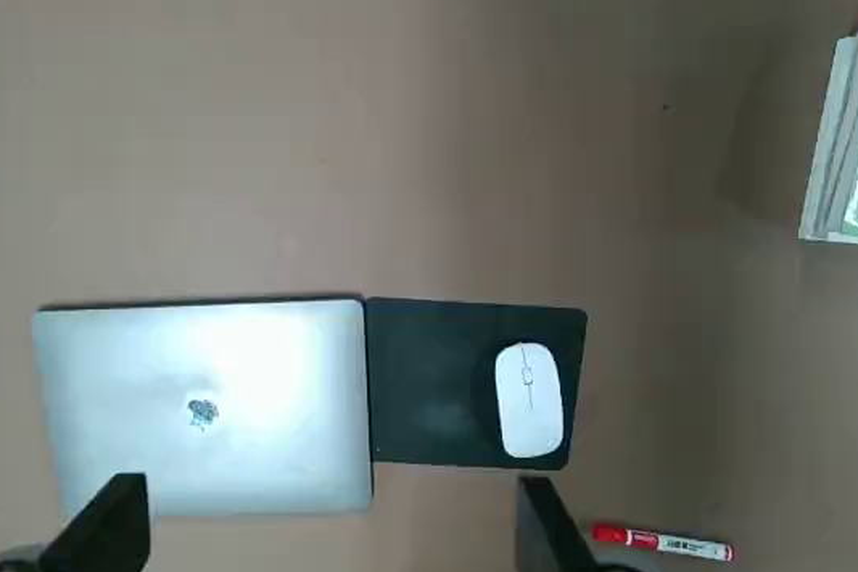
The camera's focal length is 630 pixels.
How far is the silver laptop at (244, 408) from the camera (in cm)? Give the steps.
True size ≈ 30.3 cm
Opposite edges: (47, 417), (366, 404)
Size in the image = √((366 - 47)² + (417 - 404)²) = 319 px
Distance = focal length × true size / size in the image = 630 × 30.3 / 319 = 59.8 cm
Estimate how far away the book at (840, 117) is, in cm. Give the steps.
True size ≈ 17.1 cm
Opposite edges: (840, 41), (840, 240)
Size in the image = 240 - 41 = 199 px
Distance = focal length × true size / size in the image = 630 × 17.1 / 199 = 54.1 cm
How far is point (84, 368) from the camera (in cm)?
57.8
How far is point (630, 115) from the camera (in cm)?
54.4
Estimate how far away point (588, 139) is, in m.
0.55
